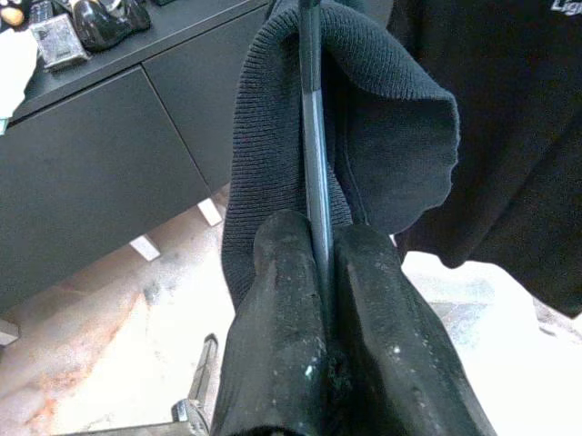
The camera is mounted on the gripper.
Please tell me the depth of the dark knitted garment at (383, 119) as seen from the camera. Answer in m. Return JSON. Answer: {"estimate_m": 0.123}
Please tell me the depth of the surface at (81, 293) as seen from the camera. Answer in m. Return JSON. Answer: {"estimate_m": 1.004}
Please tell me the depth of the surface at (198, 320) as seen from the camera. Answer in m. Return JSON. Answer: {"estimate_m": 0.913}
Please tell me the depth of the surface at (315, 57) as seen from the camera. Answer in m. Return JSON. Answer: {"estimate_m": 0.089}
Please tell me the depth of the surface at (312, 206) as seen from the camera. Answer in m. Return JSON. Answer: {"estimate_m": 0.088}
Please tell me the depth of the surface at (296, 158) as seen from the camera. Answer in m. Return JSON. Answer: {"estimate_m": 0.108}
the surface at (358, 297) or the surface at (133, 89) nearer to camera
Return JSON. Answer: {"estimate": "surface at (358, 297)"}
